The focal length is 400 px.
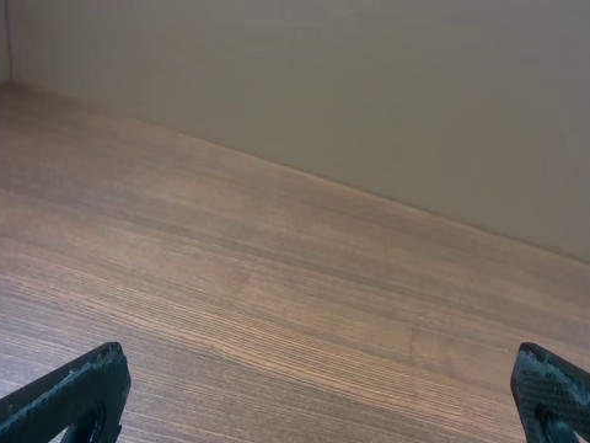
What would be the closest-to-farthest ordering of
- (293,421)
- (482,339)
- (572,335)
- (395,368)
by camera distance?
(293,421) < (395,368) < (482,339) < (572,335)

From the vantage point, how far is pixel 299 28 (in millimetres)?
531

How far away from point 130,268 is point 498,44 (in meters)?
0.501

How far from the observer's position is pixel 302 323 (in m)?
0.350

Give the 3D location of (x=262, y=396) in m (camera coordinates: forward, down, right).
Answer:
(0.280, 0.123, -0.022)

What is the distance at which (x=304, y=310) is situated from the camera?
14.35 inches

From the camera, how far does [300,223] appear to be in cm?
49.4

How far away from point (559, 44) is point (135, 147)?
56.9 centimetres

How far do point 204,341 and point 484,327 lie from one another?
0.936 feet

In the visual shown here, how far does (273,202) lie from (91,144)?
0.814 ft

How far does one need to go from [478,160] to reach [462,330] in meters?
0.283

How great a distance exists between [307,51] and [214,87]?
15.0cm

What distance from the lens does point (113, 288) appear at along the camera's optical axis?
33.4 cm

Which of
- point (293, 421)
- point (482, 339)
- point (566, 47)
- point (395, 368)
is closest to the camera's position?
point (293, 421)

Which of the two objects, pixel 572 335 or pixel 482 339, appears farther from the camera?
pixel 572 335

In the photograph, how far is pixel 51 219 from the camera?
15.35 inches

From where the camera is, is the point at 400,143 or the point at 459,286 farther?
the point at 400,143

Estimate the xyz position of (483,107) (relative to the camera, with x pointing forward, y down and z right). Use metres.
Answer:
(0.530, -0.157, 0.260)

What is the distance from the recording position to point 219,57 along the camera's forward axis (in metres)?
0.572

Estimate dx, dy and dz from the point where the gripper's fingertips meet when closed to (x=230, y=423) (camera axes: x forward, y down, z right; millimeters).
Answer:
(163, 96, -47)

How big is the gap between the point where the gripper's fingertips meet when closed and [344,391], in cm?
22.6

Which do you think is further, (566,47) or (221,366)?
(566,47)

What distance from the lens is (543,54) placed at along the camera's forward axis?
0.483 metres

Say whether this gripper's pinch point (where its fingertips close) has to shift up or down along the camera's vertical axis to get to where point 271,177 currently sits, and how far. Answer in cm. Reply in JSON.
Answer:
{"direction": "up", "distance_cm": 9.7}

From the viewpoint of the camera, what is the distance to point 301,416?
274mm

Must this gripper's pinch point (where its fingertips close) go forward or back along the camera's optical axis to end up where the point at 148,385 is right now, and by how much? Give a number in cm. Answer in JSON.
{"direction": "forward", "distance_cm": 17.3}

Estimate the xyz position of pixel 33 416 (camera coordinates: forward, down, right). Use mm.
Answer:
(69, 33, -43)
